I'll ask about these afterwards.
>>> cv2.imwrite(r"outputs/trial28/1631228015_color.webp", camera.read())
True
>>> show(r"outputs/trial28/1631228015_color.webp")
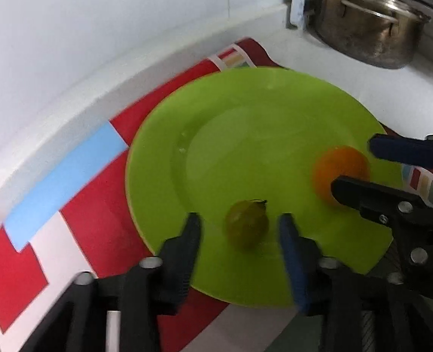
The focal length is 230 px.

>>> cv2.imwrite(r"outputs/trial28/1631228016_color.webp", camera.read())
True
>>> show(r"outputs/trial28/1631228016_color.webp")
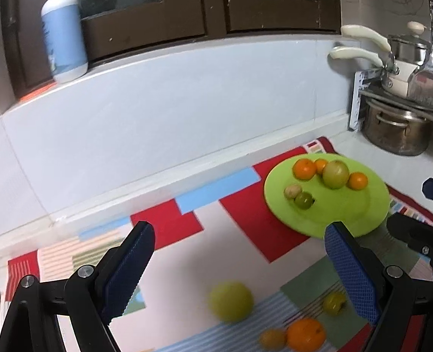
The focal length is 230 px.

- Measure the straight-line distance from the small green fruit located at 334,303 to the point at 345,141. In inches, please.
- 16.8 inches.
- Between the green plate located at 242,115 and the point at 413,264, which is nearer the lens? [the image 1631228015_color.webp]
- The point at 413,264.
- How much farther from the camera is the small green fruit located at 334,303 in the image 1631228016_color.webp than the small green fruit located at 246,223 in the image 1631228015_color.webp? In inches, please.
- 2.4 inches.
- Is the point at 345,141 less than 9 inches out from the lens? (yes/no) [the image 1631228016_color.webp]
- No.
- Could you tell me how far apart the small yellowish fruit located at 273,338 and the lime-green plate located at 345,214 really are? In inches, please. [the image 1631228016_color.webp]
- 9.0 inches.
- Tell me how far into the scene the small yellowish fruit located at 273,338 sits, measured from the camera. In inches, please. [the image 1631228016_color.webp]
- 7.4 inches.
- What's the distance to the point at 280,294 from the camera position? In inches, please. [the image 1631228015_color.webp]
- 4.7 inches.
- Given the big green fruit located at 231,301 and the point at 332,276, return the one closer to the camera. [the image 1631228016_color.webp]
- The big green fruit located at 231,301.
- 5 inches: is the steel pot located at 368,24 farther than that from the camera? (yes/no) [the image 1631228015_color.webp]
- Yes.
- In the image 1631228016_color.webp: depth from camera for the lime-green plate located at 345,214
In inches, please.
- 12.8 inches.
